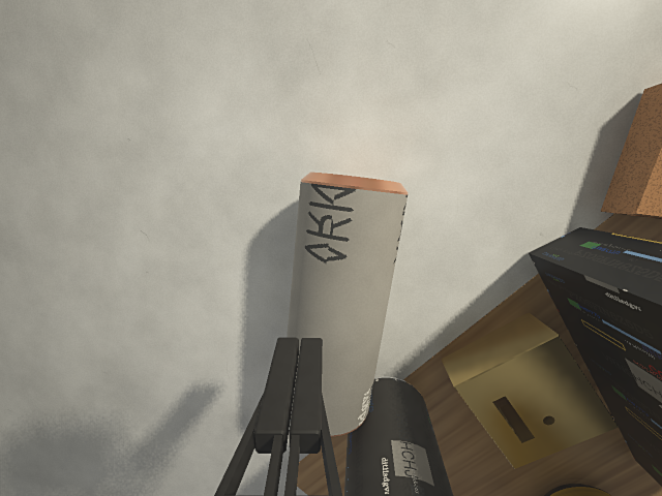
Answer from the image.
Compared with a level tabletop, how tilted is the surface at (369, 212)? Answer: 19 deg.
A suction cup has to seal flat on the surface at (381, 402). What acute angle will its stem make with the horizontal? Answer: 0 deg.
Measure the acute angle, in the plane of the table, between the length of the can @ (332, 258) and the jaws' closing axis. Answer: 85 deg.
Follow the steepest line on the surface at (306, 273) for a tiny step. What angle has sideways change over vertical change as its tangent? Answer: 53 deg.
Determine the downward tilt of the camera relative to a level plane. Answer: 76 deg.
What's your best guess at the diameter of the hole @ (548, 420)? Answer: 0.6 centimetres.
